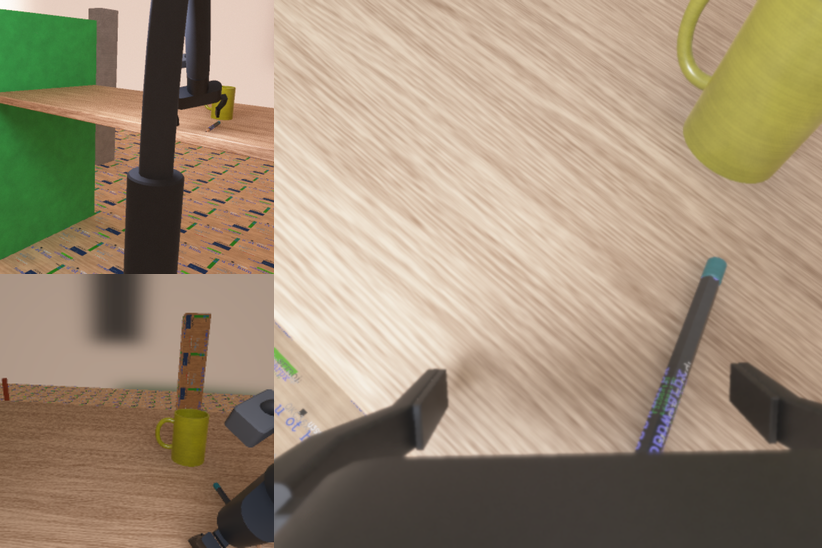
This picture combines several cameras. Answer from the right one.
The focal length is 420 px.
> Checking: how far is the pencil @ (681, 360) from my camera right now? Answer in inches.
That's 7.3 in.
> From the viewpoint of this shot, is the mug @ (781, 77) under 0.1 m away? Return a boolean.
false
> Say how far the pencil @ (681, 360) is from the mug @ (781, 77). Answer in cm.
15.3 cm
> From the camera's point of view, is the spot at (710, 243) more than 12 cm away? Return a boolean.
true
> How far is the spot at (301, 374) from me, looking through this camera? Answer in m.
0.897 m from the camera.
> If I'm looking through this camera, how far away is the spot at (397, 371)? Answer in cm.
The spot at (397, 371) sits about 16.8 cm away.
